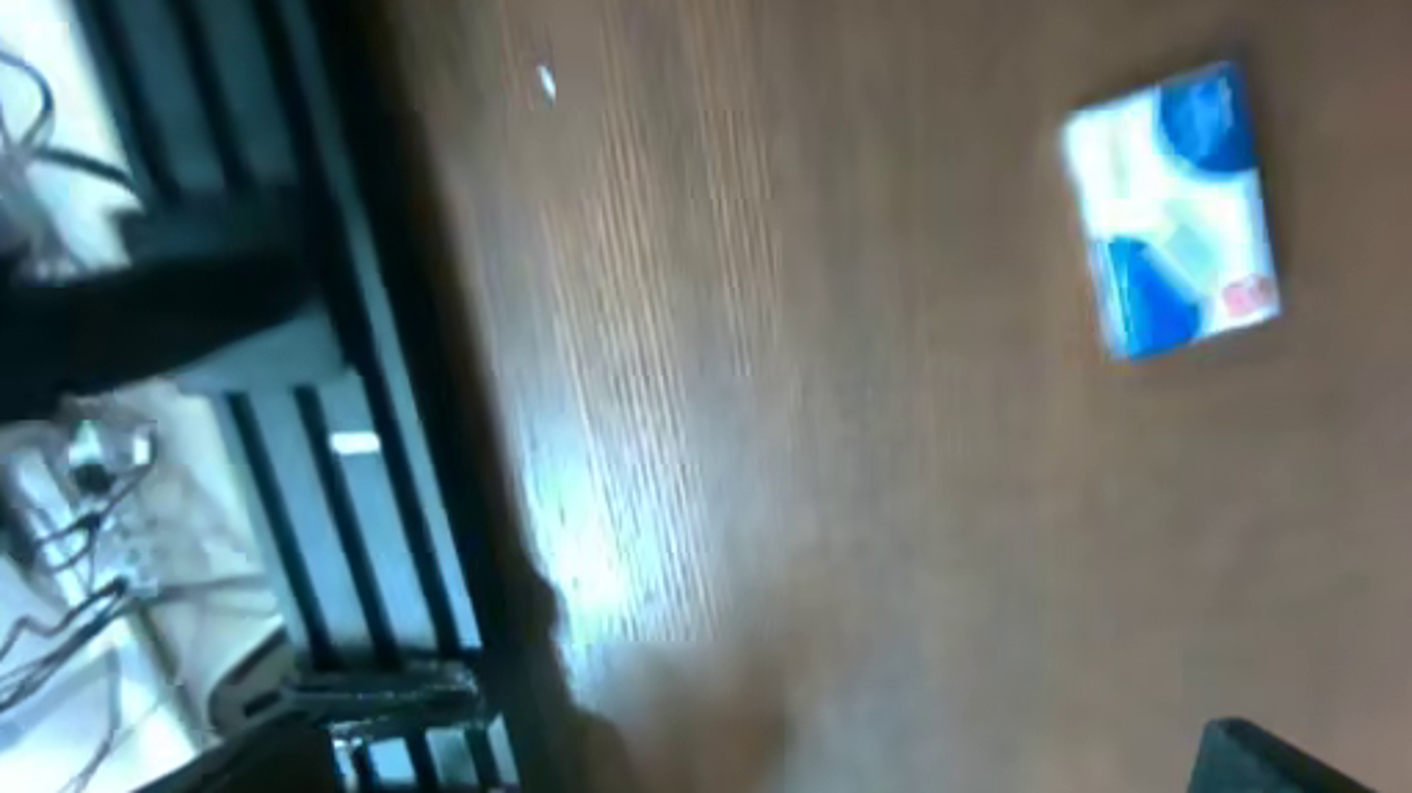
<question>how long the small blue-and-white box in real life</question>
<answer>approx. 2.0 inches</answer>
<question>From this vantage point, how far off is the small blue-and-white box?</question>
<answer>approx. 7.0 inches</answer>
